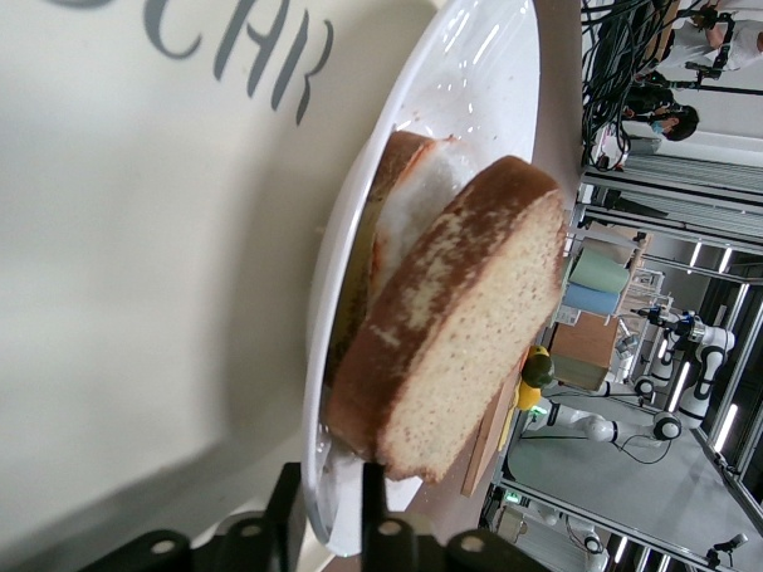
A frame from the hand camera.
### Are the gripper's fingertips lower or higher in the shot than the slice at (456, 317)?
lower

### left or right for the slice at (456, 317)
right

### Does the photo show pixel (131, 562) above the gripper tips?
no

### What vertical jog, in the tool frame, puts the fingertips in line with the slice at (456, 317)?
up by 0.062m

